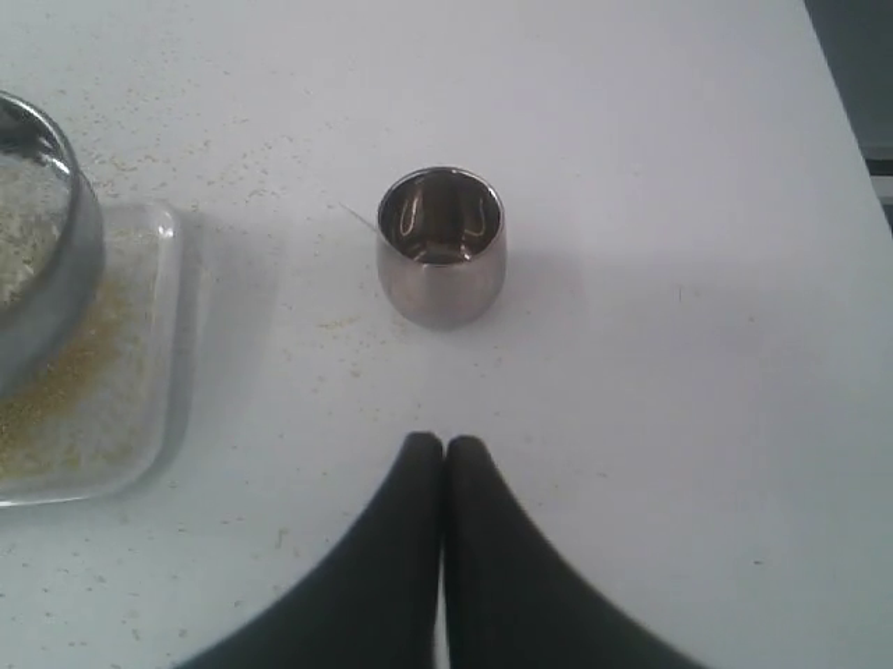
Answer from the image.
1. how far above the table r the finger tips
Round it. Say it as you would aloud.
twenty-four centimetres
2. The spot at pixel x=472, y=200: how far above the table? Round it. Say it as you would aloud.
six centimetres
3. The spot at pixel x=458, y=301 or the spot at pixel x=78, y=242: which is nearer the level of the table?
the spot at pixel x=458, y=301
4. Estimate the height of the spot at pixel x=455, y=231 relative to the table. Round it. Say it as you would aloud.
three centimetres
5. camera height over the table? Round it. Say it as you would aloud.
thirty-six centimetres
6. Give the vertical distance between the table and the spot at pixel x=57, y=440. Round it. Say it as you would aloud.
zero centimetres
